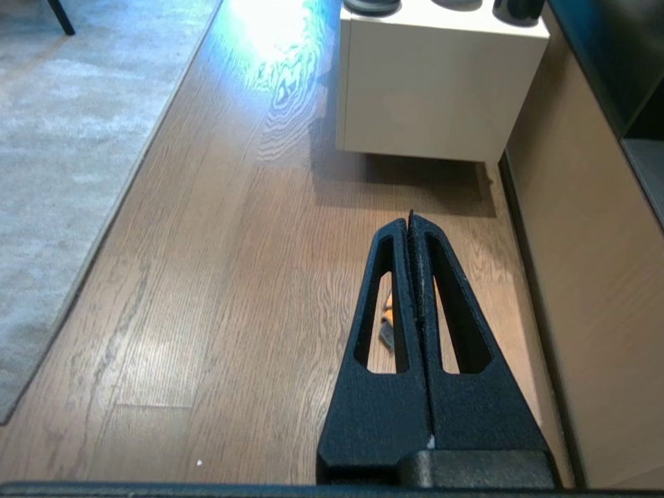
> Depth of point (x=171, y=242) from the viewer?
Approximately 3.2 ft.
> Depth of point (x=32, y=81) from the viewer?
Approximately 4.3 ft.
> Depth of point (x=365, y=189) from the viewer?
Approximately 3.6 ft.
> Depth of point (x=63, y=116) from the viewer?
Approximately 4.0 ft.
